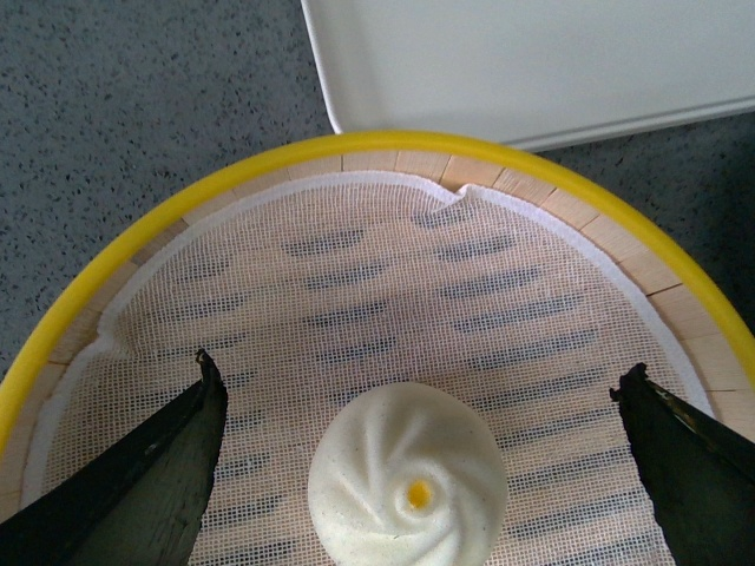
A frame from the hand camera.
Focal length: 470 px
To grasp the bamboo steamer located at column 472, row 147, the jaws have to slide right.
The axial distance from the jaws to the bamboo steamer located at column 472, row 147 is 6.8 cm.
